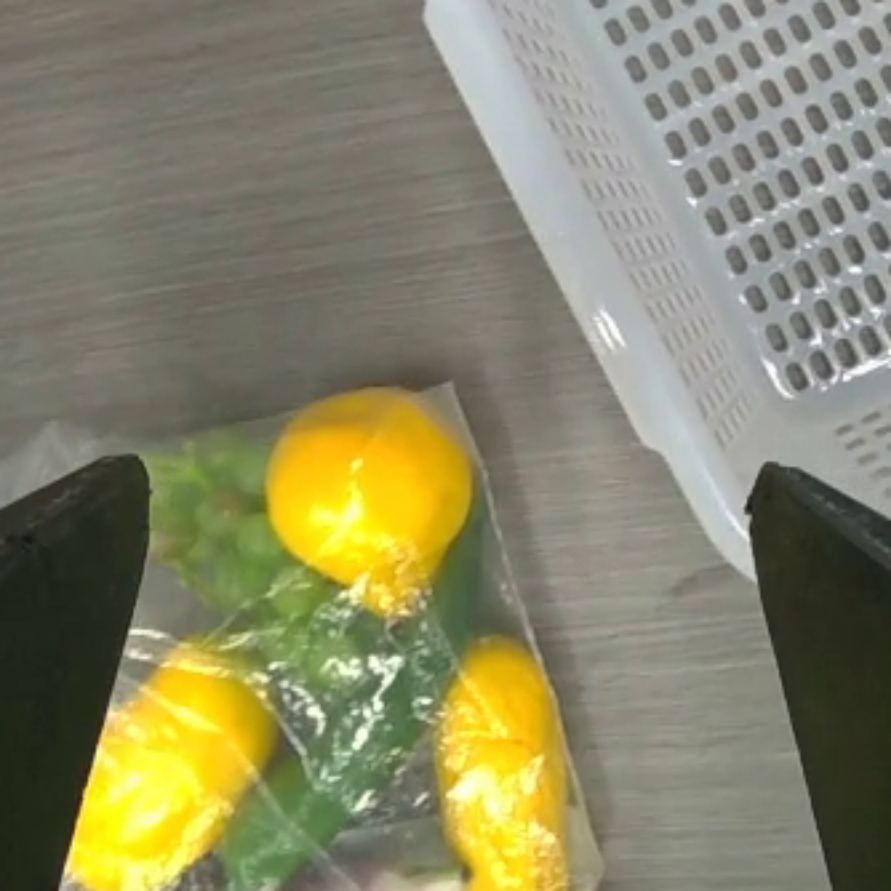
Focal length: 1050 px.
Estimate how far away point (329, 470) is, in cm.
35.0
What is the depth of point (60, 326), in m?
0.435
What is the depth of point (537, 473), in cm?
40.1
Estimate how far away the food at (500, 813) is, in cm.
36.4
